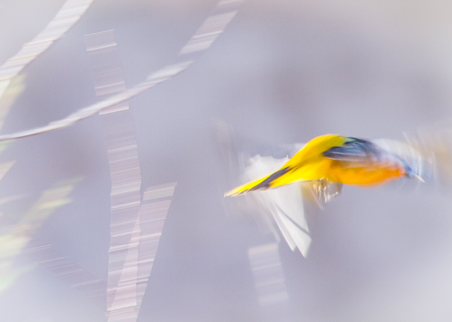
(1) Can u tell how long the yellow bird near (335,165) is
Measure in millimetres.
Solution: 128
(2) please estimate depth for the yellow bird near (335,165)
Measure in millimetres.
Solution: 294
